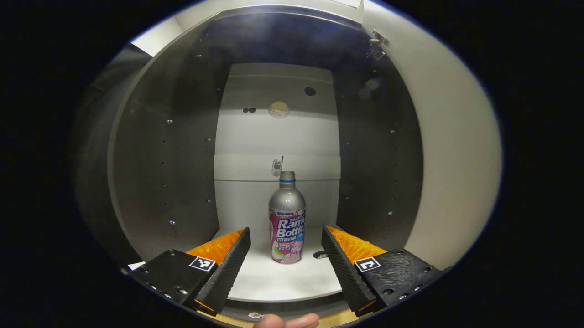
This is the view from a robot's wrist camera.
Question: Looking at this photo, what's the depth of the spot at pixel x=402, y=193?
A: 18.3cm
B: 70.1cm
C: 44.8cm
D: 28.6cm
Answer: A

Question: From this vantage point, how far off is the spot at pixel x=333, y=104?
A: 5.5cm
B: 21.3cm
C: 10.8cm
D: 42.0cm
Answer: D

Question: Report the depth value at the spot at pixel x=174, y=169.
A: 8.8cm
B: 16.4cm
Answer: B

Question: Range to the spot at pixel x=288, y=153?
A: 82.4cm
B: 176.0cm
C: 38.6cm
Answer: C

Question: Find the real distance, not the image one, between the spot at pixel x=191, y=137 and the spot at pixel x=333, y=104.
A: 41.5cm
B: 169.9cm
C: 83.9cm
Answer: A

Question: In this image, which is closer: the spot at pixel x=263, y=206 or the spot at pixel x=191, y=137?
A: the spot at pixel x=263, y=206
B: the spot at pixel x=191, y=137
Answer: B

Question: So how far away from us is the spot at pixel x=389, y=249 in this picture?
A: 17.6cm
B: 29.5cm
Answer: A

